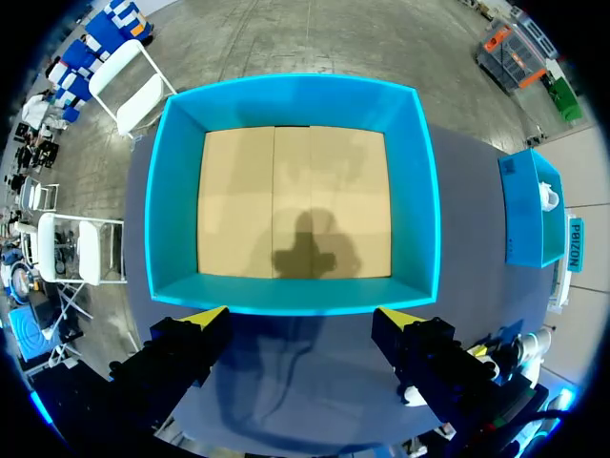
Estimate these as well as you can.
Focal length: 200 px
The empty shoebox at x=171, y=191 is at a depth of 10.0 inches.
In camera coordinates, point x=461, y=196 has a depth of 13.6 inches.
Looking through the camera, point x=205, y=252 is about 13.4 inches away.
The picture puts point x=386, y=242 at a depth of 13.4 inches.
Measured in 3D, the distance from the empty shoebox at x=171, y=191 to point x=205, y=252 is 5.2 inches.
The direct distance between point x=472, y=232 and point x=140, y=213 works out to 29.9 inches.
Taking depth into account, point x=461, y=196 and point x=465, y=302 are 10.0 inches apart.
